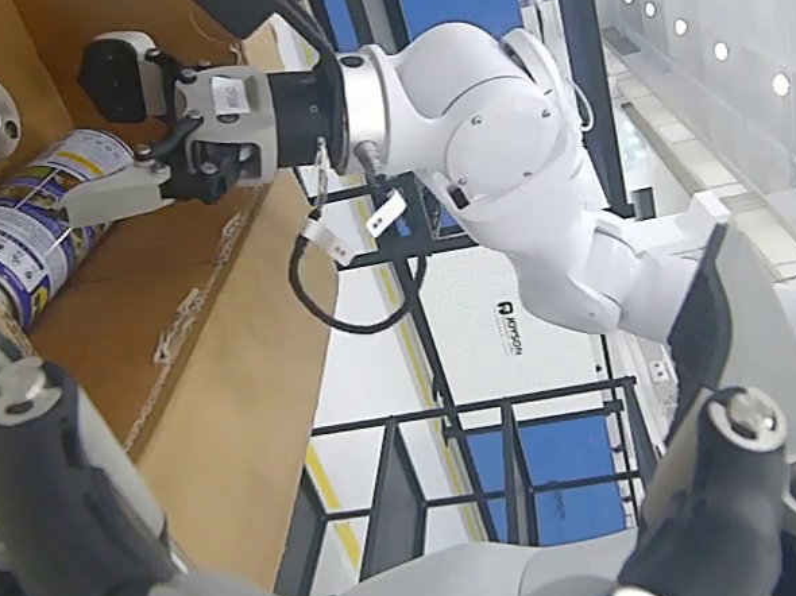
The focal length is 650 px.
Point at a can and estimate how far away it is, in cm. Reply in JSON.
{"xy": [19, 240], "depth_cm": 34.1}
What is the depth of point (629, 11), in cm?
644.0
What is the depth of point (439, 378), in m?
3.864
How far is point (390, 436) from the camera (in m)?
1.732
